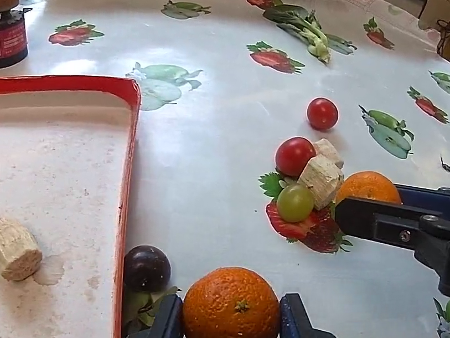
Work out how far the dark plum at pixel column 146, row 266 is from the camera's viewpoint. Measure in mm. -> 177
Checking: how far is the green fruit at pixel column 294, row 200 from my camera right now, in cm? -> 23.3
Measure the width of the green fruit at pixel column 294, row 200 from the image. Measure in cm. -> 2.6
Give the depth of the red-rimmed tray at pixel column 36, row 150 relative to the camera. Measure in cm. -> 23.3
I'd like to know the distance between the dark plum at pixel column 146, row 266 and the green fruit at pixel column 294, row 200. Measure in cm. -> 11.1
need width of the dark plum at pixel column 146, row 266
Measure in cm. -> 2.6
